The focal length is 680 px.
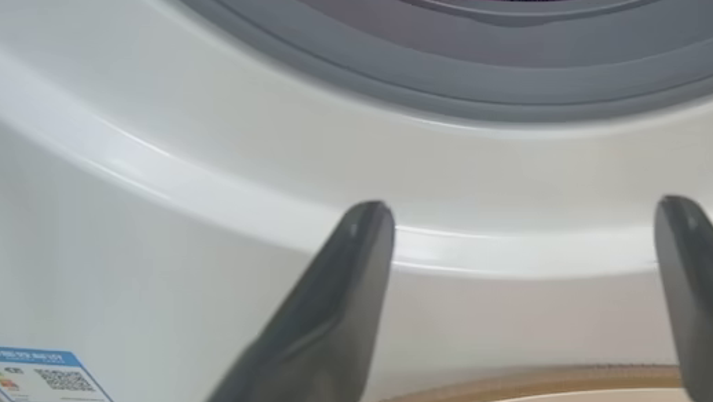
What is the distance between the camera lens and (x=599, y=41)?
243 millimetres

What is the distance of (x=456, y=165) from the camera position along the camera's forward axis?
0.938 ft

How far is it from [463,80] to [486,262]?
97mm

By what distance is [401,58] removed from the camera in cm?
25.1

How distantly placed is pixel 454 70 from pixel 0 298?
0.28 m

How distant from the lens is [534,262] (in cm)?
30.7

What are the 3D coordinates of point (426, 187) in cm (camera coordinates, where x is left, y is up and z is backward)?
(-3.1, 0.5, -29.9)

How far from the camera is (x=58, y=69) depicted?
27.4 cm

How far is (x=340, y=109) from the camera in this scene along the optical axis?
271 mm

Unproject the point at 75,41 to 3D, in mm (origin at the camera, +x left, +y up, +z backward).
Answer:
(100, 58, -264)

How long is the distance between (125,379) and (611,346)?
298 mm

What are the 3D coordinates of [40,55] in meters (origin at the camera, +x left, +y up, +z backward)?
(0.114, 0.054, -0.271)

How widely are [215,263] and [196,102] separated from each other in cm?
9.0

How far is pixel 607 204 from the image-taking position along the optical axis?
0.947 ft

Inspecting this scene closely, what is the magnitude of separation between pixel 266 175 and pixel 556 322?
0.16m

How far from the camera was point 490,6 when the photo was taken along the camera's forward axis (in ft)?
0.91

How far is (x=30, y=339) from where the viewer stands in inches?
17.36

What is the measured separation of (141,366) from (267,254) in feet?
0.55
